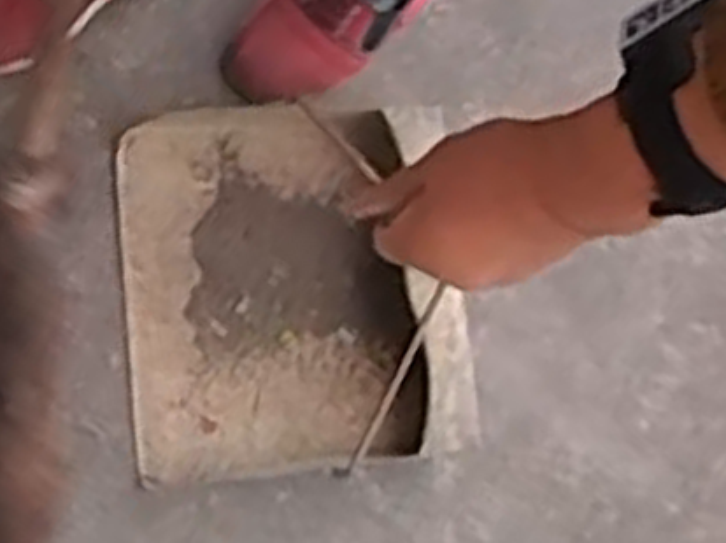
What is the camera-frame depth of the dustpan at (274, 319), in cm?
113.4
